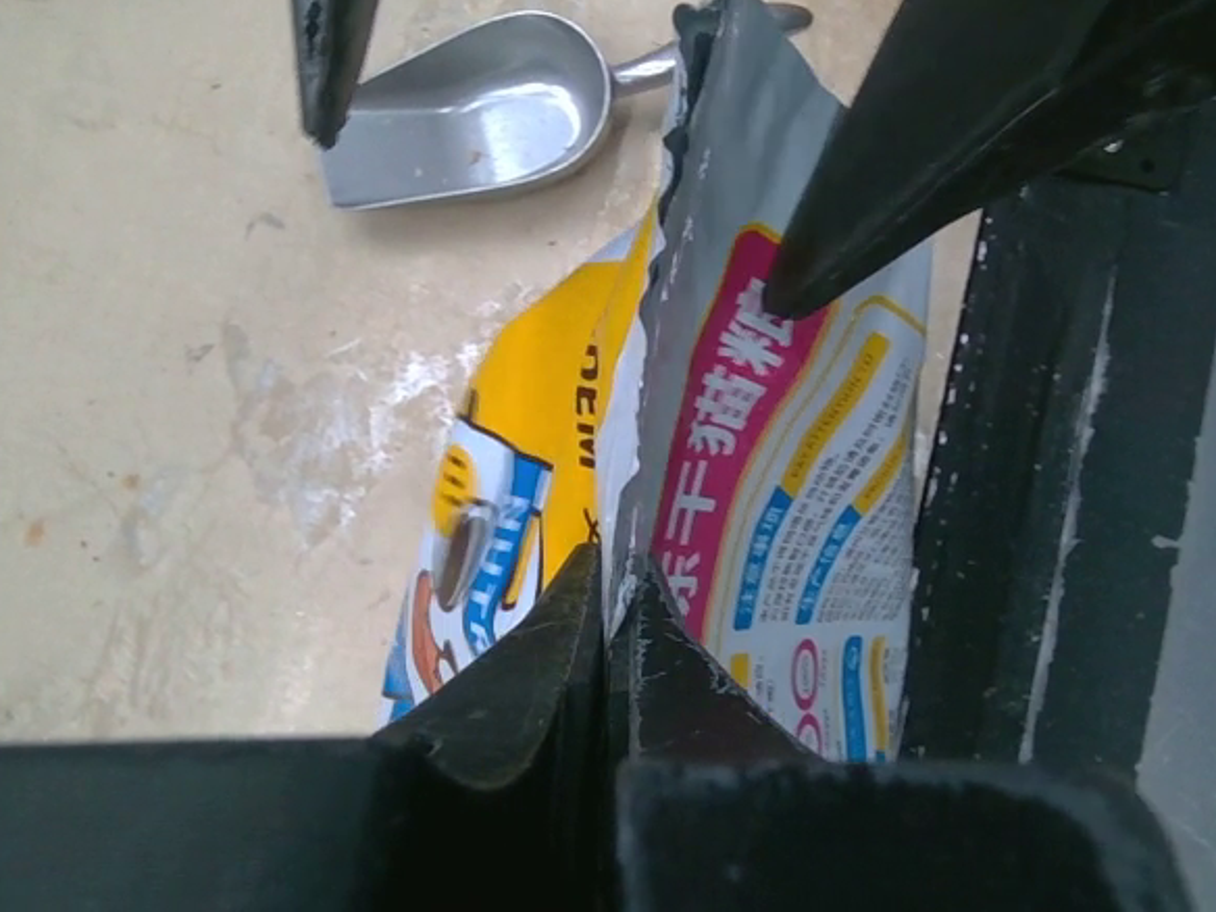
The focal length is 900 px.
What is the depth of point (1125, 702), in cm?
38.1
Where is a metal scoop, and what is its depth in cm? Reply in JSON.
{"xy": [477, 119], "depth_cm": 43.7}
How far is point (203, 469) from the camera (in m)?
0.42
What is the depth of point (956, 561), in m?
0.40
